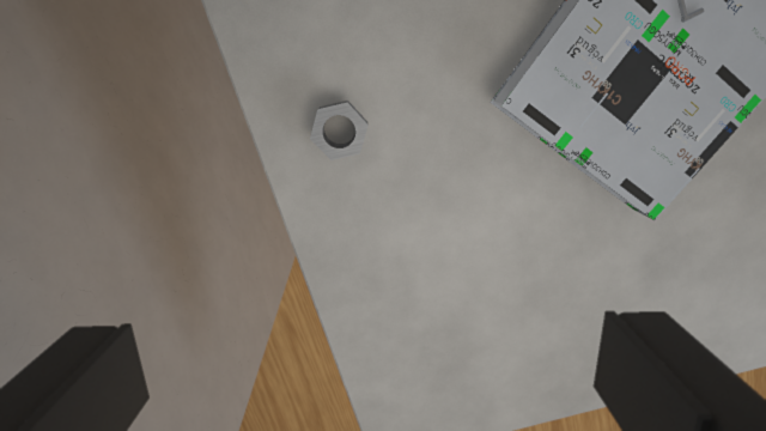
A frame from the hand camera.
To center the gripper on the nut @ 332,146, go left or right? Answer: Left.
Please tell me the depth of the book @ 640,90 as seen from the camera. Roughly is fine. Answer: 0.32 m.
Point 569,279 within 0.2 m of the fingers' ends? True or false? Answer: False.
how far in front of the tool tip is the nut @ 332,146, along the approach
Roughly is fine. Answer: 0.24 m.
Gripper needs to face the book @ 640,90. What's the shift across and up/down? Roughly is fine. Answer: Right: 0.19 m, up: 0.04 m.
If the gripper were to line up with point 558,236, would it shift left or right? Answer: Right.
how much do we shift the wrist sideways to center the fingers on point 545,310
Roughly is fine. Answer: Right: 0.15 m.
